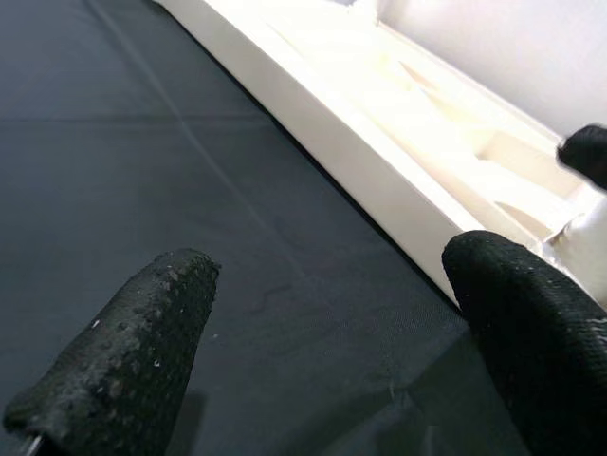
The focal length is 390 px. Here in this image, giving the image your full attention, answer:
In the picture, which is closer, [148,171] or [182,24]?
[148,171]

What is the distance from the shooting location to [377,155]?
241mm

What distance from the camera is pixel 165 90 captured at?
0.259 meters

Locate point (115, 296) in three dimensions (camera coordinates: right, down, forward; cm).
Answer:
(-3.5, 1.3, 7.0)

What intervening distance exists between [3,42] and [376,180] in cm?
23.9

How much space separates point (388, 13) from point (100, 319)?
0.690 m

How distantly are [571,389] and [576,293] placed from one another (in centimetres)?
1.7

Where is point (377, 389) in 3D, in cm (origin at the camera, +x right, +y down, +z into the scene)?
(2.7, 6.3, 14.6)

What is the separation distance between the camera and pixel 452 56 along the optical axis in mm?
572

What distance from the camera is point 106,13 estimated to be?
317mm

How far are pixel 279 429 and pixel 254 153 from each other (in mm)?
165

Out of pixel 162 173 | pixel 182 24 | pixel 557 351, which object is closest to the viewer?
pixel 557 351

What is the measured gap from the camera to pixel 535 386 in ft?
0.220

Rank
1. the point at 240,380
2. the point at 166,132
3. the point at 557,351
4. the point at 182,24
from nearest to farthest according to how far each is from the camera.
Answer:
1. the point at 557,351
2. the point at 240,380
3. the point at 166,132
4. the point at 182,24

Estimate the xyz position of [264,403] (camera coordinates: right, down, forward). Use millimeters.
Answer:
(-14, 60, 127)

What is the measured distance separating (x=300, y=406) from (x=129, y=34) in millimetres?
309

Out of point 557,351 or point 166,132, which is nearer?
point 557,351

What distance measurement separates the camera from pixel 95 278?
5.44 inches

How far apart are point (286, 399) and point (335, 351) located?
30 mm

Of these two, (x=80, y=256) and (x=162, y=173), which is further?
(x=162, y=173)

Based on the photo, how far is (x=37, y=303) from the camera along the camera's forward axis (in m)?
0.124

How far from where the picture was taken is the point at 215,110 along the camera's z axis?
0.266 m

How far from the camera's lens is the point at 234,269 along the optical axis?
0.543 ft
